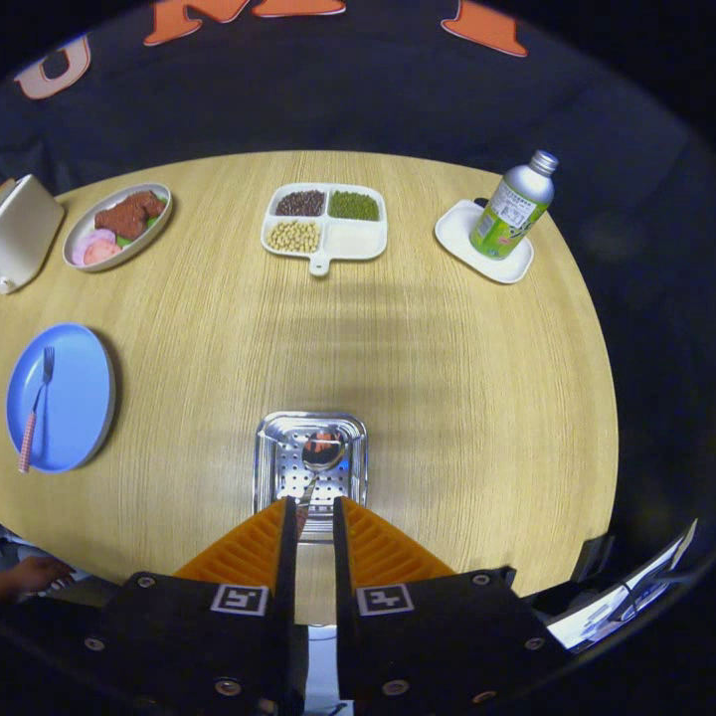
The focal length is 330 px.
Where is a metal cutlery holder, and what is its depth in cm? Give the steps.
Location: (278, 468)
Endpoints: (253, 475), (365, 479)
Size in the image = sqrt((365 - 253)^2 + (479 - 475)^2) = 112 px
Real size: about 10.8 cm
Depth = focal length * real size / size in the image = 330 * 10.8 / 112 = 31.8 cm
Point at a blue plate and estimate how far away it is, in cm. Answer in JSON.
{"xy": [75, 418], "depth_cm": 32.1}
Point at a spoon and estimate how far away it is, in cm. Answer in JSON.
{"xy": [321, 452], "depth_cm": 30.0}
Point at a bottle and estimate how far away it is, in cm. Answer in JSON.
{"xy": [513, 207], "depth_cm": 27.0}
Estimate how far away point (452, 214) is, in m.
0.391
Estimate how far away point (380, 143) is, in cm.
48.3
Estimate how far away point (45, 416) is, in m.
0.322
